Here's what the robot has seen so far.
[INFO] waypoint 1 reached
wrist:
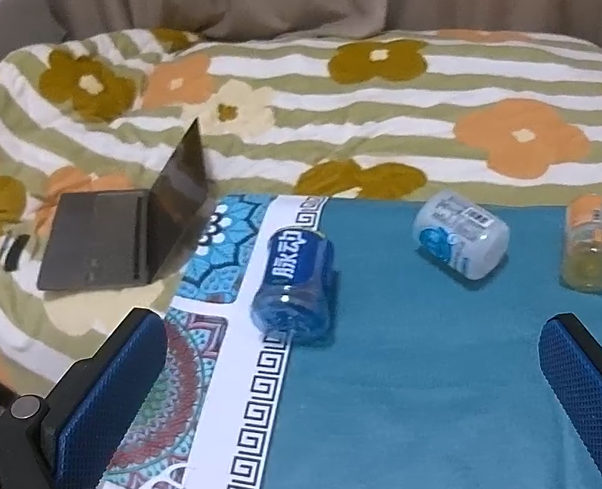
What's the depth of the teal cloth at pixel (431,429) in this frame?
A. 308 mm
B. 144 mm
A
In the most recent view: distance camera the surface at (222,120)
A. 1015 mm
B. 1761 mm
A
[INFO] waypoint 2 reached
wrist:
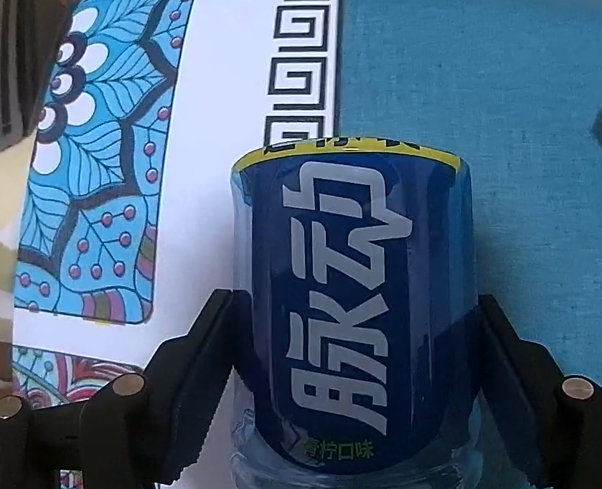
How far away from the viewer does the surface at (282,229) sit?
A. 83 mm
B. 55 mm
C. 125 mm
A
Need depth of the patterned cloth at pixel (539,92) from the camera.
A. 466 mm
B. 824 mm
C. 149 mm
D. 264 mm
C
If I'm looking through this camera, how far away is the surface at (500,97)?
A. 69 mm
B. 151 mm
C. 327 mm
B
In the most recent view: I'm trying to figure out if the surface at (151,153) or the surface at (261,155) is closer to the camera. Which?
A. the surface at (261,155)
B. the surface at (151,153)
A
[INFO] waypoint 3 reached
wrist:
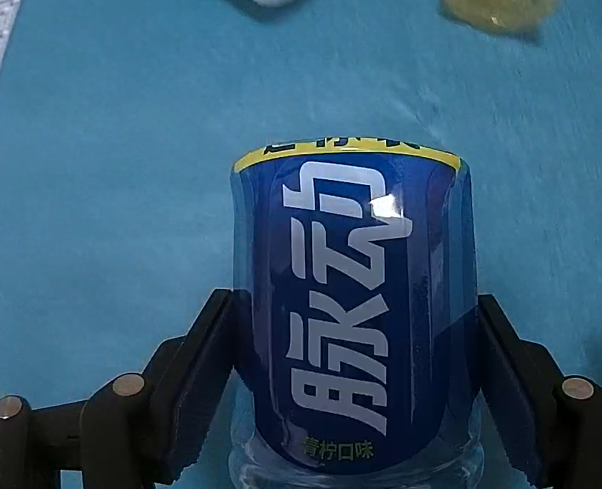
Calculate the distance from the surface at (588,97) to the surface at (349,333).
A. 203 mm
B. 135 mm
A
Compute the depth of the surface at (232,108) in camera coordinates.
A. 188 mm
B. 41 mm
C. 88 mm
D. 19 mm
A
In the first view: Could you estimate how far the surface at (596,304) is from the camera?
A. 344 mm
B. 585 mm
A
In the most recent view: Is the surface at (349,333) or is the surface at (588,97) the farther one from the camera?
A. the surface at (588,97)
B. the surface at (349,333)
A
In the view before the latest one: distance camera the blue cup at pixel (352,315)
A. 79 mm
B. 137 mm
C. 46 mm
A
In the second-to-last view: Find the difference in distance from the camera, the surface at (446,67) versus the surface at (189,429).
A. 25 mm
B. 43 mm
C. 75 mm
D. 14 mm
C
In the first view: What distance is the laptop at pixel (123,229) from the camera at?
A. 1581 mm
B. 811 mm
B
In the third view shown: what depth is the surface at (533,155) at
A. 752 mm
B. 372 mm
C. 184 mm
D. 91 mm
C
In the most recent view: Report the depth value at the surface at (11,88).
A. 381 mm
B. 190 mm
B
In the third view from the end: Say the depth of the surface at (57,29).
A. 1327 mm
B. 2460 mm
A
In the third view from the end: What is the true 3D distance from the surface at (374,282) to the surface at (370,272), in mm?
12 mm
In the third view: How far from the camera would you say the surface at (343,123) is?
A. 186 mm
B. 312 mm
A
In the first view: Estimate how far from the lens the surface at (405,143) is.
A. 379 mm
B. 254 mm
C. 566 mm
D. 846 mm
D
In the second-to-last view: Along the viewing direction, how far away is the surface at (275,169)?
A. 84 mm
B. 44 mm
A
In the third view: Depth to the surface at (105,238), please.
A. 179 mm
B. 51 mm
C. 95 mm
A
